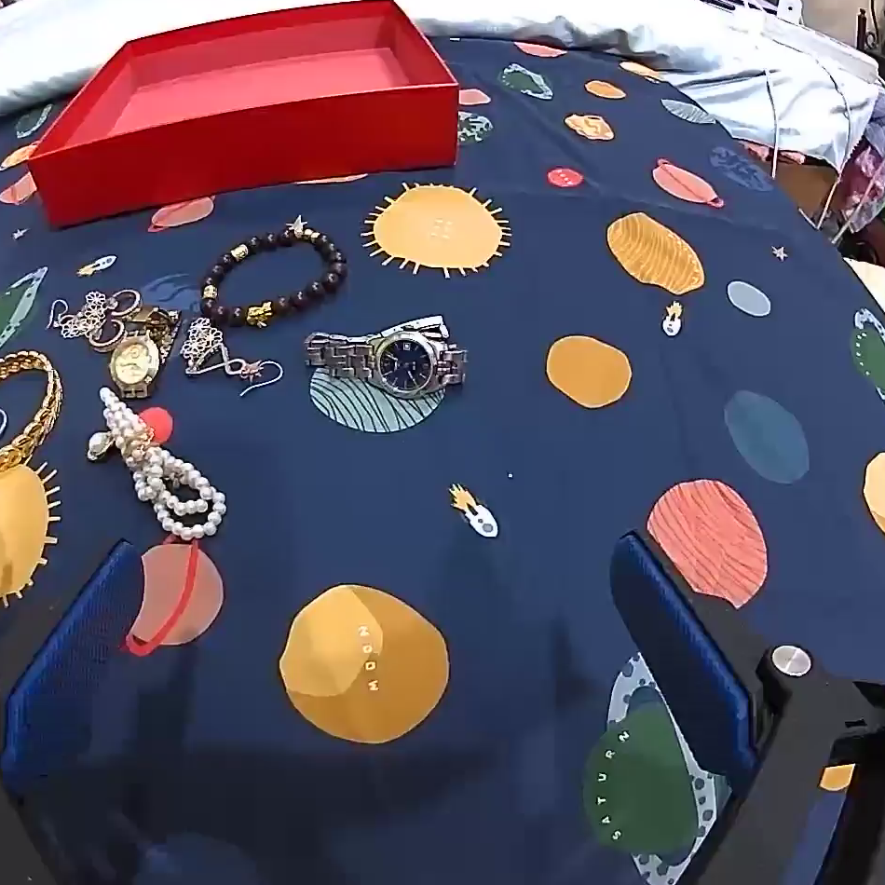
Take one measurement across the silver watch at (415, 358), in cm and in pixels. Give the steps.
Physical size ≈ 5.2 cm
Endpoints: (327, 371), (465, 351)
Size in pixels = √((465 - 327)² + (371 - 351)²) = 139 px
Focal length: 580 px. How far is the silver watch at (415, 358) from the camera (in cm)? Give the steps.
Depth = focal length × physical size / size in pixels = 580 × 5.2 / 139 = 21.7 cm
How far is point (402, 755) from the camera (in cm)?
13.0
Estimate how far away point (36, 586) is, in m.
0.162
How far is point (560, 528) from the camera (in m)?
0.171
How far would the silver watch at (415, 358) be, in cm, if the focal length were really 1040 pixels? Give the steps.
Depth = focal length × physical size / size in pixels = 1040 × 5.2 / 139 = 38.9 cm
